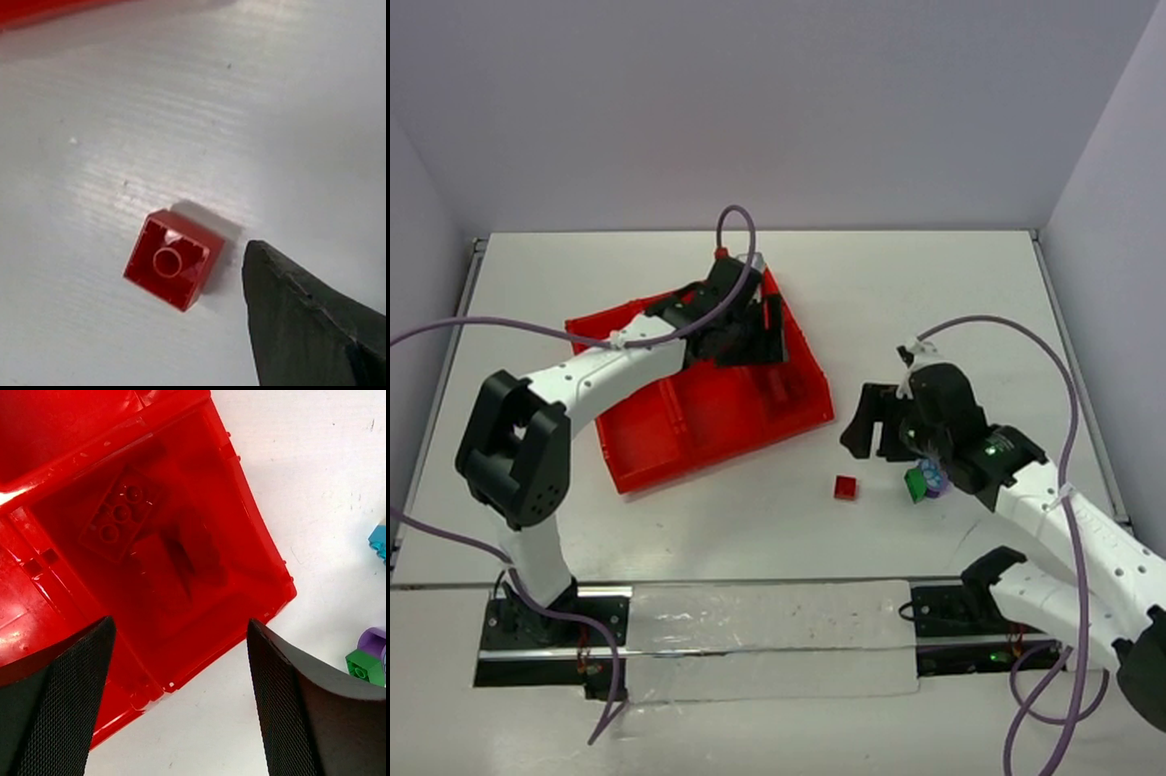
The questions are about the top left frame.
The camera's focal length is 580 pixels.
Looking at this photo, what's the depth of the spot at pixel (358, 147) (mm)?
236 mm
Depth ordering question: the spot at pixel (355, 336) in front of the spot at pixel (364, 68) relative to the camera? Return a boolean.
true
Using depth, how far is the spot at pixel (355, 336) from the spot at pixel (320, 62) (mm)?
167 mm
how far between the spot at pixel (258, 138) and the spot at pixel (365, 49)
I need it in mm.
54 mm
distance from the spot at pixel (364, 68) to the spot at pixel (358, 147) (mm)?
31 mm
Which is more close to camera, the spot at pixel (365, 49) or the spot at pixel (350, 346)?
the spot at pixel (350, 346)
